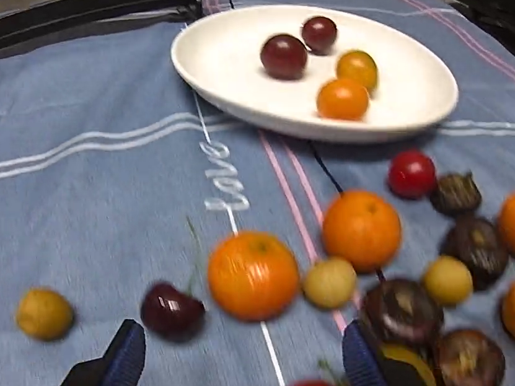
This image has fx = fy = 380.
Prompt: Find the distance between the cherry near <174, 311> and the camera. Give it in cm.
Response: About 16.0 cm.

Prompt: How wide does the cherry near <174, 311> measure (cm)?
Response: About 2.9 cm.

